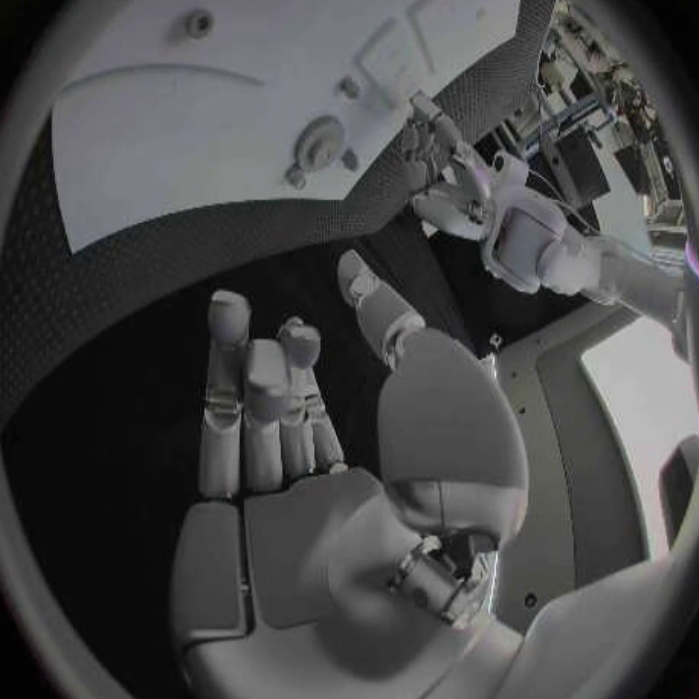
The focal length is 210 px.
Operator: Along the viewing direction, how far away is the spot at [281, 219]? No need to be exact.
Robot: about 28 centimetres
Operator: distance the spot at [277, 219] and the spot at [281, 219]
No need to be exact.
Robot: about 1 centimetre
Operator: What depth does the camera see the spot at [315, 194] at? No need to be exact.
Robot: about 28 centimetres
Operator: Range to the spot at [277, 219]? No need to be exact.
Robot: about 28 centimetres
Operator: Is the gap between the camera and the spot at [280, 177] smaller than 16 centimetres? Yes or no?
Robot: no
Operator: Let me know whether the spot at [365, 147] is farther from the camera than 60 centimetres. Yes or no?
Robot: no
